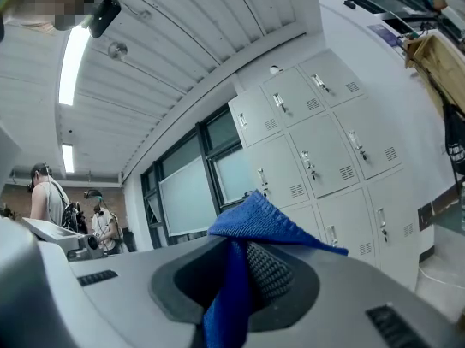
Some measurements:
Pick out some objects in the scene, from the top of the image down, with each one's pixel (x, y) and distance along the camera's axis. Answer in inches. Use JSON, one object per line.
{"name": "gray metal locker", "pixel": [295, 101], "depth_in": 28.2}
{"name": "gray metal locker", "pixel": [256, 120], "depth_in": 33.7}
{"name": "gray metal locker", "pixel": [328, 164], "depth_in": 24.3}
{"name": "gray metal locker", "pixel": [276, 174], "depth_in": 30.5}
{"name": "gray metal locker", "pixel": [305, 218], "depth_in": 26.4}

